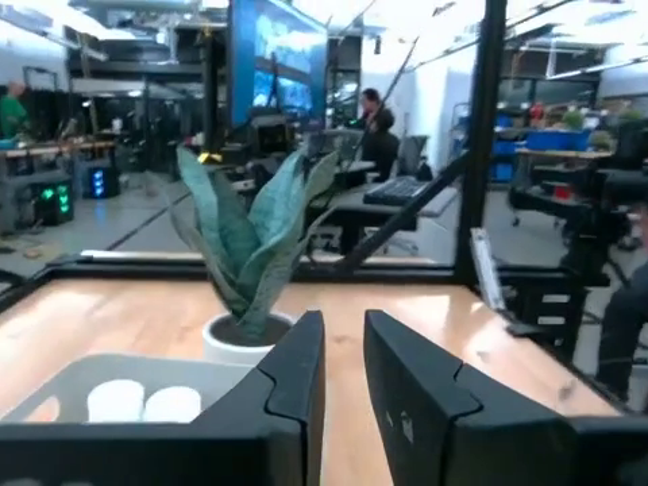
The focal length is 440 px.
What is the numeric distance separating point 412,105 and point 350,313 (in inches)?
158.75

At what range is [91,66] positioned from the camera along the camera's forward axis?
15.442 ft

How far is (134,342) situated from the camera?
1.704 ft

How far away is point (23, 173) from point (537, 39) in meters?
5.341

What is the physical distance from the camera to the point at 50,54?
15.384ft

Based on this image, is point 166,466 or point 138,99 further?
point 138,99

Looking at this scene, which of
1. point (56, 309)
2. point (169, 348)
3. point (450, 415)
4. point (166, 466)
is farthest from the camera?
point (56, 309)

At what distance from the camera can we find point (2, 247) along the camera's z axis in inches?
140.75

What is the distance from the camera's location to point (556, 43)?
177.59 inches

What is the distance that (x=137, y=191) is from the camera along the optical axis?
16.867ft

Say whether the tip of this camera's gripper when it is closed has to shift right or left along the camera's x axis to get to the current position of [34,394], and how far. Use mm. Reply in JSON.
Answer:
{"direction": "left", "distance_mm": 196}

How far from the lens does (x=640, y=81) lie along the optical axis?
4435 millimetres

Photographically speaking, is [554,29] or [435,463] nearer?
[435,463]

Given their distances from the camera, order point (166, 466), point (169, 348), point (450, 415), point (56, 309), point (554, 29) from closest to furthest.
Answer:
1. point (166, 466)
2. point (450, 415)
3. point (169, 348)
4. point (56, 309)
5. point (554, 29)

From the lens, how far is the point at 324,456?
351mm

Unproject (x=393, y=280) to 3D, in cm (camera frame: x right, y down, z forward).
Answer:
(12.3, 6.7, 79.0)

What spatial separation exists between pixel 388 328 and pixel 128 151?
17.888ft

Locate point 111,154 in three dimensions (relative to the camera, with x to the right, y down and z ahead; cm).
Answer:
(-245.9, -102.2, 491.4)

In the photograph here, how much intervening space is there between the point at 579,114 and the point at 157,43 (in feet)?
14.938

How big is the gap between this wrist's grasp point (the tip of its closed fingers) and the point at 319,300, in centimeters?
58.5

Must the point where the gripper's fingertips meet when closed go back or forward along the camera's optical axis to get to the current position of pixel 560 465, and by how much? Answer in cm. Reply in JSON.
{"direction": "back", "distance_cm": 7.1}

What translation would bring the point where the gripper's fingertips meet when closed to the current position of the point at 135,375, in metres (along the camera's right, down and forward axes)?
(-0.149, 0.082, 0.217)

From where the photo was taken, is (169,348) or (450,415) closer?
(450,415)

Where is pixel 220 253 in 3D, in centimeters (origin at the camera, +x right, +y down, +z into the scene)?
(-9.1, 0.9, 37.8)

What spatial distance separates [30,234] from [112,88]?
6.264ft

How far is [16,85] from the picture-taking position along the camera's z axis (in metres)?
4.385

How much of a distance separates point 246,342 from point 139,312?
0.940ft
